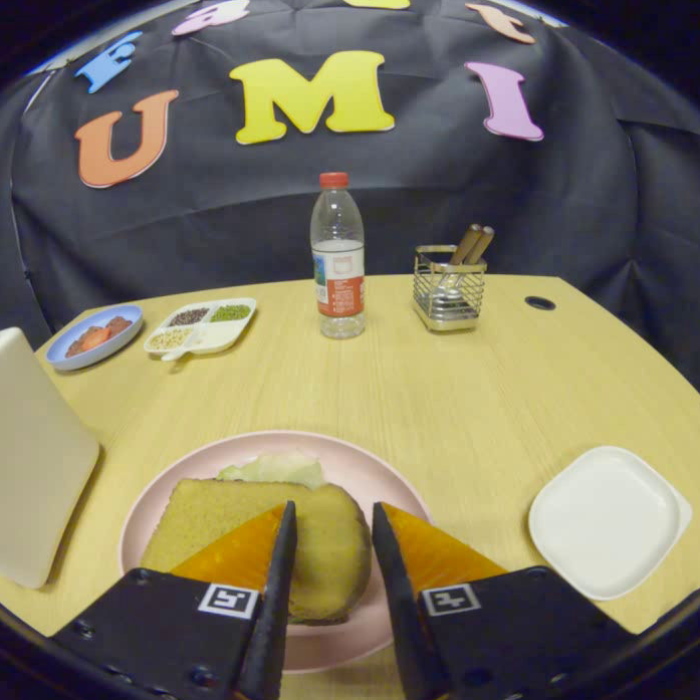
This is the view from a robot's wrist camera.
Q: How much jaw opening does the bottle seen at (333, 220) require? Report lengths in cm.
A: ~5.7 cm.
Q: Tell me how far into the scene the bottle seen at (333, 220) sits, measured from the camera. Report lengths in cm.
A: ~32.2 cm.
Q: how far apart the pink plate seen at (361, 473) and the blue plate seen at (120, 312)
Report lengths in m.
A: ~0.584 m.
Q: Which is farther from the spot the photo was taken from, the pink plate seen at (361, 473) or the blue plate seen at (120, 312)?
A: The blue plate.
